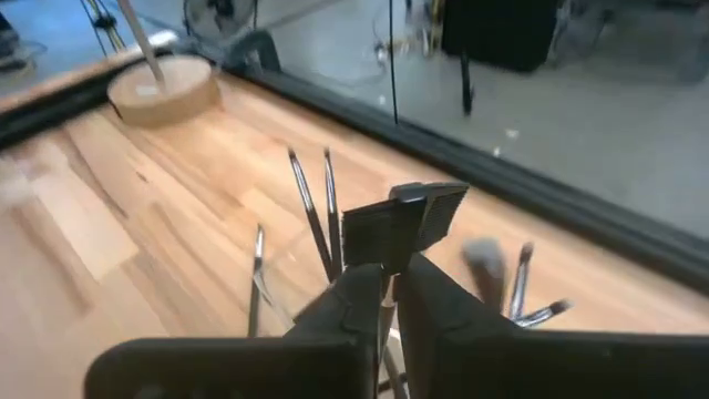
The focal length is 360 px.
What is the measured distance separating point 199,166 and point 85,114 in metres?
0.248

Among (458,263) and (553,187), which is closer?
(458,263)

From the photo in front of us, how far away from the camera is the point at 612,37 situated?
93.15 inches

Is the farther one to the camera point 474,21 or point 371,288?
point 474,21

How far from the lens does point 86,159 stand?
0.438 m

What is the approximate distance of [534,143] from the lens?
1.702 m

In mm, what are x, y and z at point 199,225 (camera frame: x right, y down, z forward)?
(-147, 23, 348)

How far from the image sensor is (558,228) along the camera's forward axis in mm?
313

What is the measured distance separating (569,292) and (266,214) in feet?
0.882

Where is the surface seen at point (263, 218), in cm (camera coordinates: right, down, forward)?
(-8.6, 1.7, 34.8)

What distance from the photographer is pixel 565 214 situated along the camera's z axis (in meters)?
0.307

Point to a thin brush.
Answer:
(387, 323)

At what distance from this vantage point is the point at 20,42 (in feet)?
9.144

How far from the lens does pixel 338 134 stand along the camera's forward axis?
434mm

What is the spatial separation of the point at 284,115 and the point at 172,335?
297 mm

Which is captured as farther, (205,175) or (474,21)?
(474,21)

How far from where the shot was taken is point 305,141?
43.0 cm

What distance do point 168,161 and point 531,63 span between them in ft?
7.342
